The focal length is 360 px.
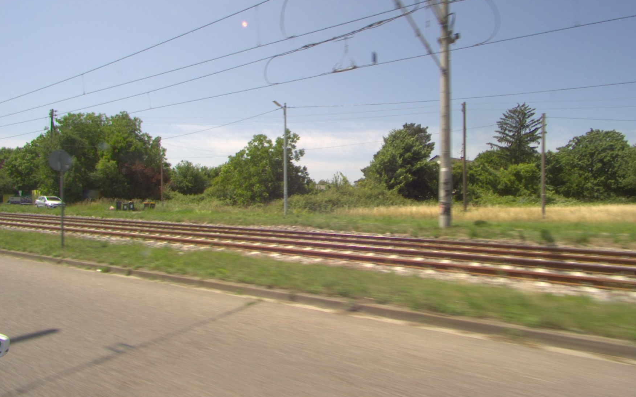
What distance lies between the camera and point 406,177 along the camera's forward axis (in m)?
45.8

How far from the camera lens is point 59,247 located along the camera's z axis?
10.0 m

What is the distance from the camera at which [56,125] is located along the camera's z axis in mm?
44802

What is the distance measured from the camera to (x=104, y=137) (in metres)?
50.7

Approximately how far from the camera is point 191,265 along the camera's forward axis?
7.29 meters

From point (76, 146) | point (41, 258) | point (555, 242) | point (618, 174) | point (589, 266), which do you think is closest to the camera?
point (589, 266)

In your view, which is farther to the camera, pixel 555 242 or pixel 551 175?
pixel 551 175

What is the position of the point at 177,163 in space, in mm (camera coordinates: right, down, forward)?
(-21573, -5165, 55518)

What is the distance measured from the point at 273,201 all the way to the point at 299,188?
24.7 feet

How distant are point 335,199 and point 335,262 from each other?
82.7 feet

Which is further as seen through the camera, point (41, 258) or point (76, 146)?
point (76, 146)

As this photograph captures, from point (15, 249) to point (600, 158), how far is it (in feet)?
293

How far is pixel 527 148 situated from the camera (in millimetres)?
74770

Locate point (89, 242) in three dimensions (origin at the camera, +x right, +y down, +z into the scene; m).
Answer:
(-6.82, 1.28, 10.83)

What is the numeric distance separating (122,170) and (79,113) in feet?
33.2

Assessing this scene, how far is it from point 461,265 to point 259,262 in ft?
14.8

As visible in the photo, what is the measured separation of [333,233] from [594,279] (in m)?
9.06

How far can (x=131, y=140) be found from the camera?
4952 centimetres

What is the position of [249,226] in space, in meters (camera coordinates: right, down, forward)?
(-3.21, 1.27, 16.95)

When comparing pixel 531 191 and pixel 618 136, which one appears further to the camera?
pixel 618 136

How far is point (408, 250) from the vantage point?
29.4 feet

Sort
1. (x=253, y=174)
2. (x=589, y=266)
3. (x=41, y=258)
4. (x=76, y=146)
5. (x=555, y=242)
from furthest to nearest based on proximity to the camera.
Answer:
(x=76, y=146), (x=253, y=174), (x=555, y=242), (x=41, y=258), (x=589, y=266)

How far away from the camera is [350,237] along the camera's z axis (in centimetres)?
1317
